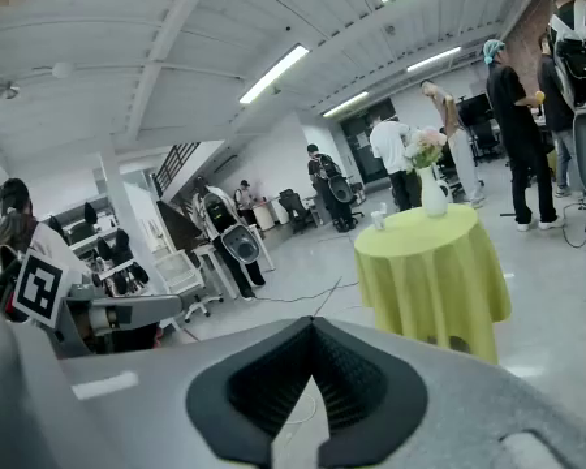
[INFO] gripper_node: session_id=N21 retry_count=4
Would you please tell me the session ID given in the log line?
N21
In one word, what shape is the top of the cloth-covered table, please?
Round
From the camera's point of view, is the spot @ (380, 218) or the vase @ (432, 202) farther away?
Between the vase @ (432, 202) and the spot @ (380, 218), the greater distance from the camera belongs to the spot @ (380, 218).
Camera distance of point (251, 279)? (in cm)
The distance from the camera to point (251, 279) is 256 centimetres.
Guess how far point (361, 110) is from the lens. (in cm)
In this image, the depth of point (361, 110) is roughly 464 centimetres.
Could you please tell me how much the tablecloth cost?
I can't tell from the photo.
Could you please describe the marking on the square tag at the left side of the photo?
A black and white blocky pattern
